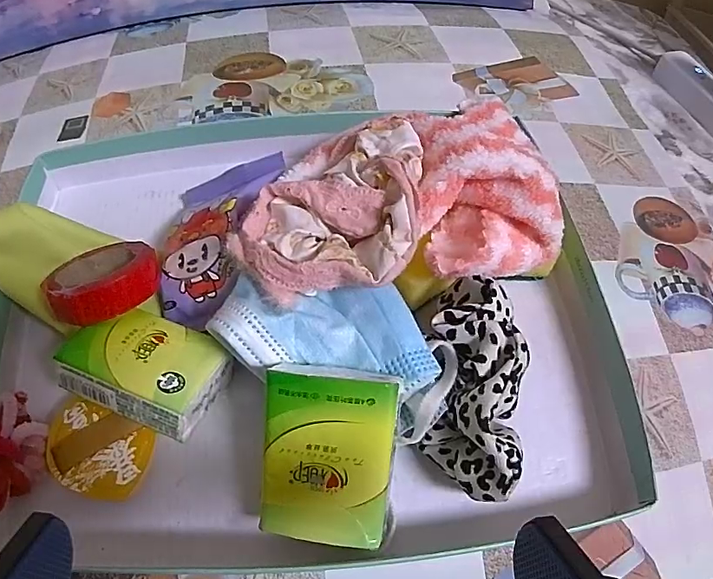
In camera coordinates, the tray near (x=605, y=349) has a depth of 0.234m.
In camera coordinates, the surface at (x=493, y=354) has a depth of 0.189m.
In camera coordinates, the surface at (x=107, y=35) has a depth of 0.407m.
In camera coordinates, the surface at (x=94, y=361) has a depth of 0.191m.
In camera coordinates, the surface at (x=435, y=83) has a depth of 0.368m.
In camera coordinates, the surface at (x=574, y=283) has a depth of 0.260m.
